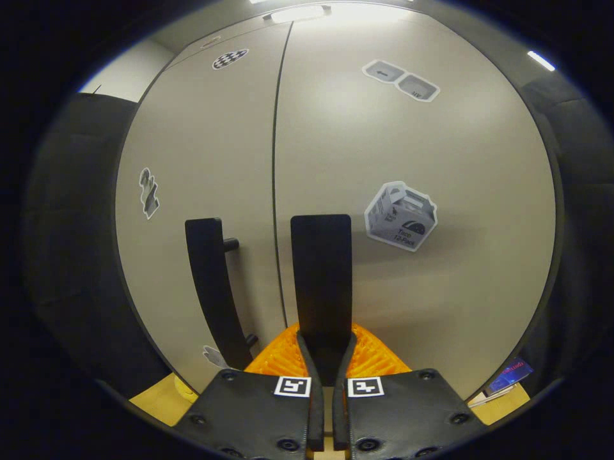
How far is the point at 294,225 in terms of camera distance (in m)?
0.099

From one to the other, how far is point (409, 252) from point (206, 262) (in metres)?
0.127

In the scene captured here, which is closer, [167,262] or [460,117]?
[460,117]

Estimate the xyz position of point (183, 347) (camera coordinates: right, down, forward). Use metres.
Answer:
(-0.165, 0.168, 0.186)

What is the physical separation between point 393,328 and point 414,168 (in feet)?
0.434

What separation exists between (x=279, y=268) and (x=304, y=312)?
4.7 centimetres

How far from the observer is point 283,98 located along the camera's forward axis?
131 millimetres

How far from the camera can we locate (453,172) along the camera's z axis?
10.8 cm

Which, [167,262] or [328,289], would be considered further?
[167,262]

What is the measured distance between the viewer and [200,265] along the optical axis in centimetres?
10.9

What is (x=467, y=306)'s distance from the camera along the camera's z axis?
112 millimetres

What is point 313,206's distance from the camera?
133 millimetres

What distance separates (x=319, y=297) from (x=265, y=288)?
0.060m

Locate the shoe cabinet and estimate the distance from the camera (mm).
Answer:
(460, 191), 108 mm

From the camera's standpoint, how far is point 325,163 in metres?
0.129

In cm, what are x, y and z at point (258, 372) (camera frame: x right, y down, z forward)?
(-2.5, 7.3, 7.0)

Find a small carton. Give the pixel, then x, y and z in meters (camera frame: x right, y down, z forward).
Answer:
(401, 216), at (0.060, -0.010, 0.121)

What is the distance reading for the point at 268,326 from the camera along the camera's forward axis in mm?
150
